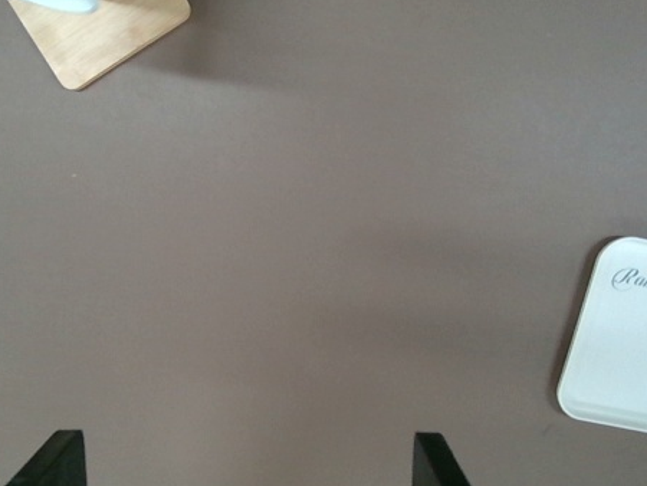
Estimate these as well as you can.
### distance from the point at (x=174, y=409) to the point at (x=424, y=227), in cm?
36.3 centimeters.

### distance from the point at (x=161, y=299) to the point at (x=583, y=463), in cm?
54.4 centimeters.

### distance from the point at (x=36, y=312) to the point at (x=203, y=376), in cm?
20.8 centimeters.

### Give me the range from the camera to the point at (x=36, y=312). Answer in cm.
62.5 centimeters.

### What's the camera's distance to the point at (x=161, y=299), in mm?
631 millimeters.

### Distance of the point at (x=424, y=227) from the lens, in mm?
634 millimeters.

